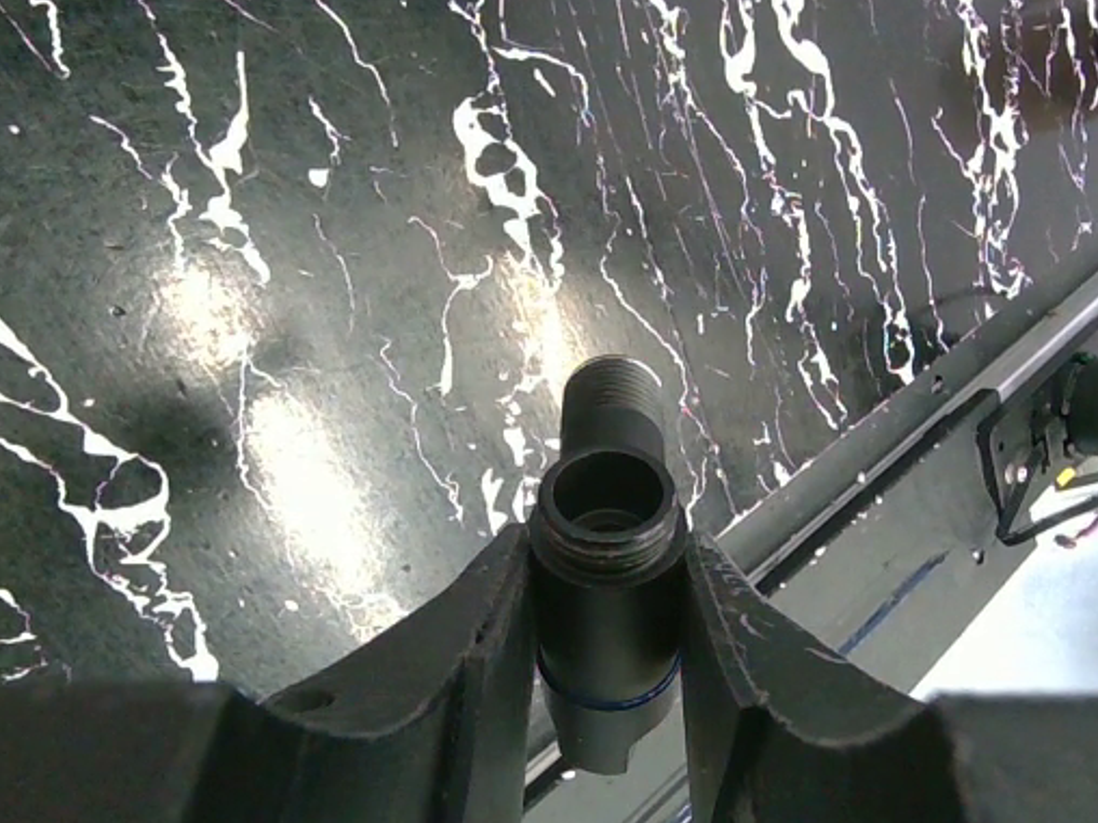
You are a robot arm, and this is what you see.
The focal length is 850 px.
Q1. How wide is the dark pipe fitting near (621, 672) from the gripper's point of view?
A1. 21 mm

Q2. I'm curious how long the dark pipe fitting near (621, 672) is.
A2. 77 mm

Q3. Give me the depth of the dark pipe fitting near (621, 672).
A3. 133 mm

